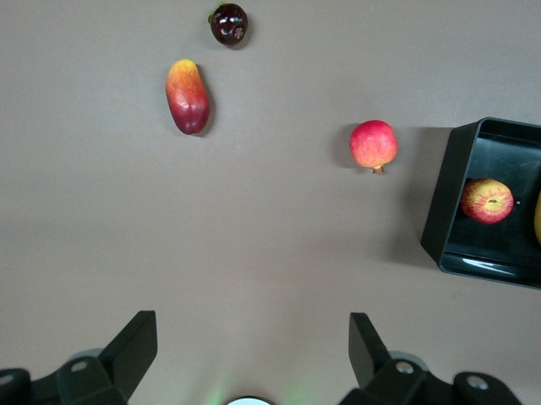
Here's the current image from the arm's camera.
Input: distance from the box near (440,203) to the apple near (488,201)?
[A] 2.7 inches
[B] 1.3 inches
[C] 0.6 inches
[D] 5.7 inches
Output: A
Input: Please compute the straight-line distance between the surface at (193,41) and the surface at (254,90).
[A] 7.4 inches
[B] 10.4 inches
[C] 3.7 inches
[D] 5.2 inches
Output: D
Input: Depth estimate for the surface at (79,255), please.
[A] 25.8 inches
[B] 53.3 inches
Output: A
